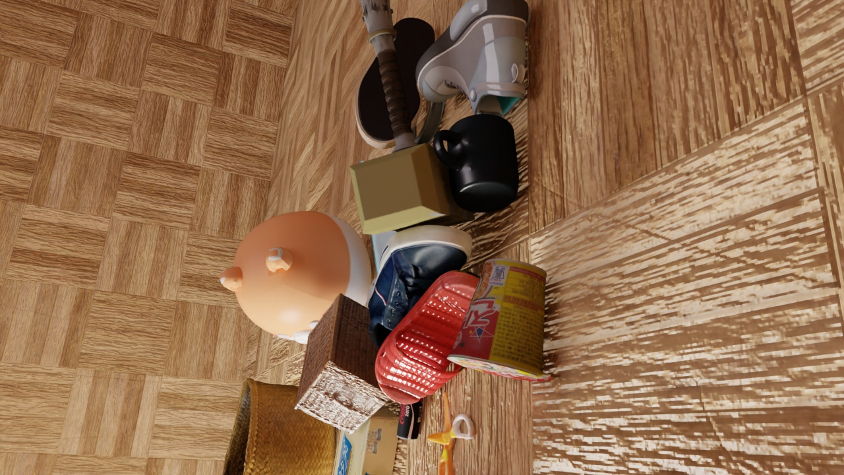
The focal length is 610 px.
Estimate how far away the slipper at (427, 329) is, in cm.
78.2
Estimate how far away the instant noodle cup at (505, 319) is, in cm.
63.6
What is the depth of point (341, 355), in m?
0.927
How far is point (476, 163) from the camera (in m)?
0.692
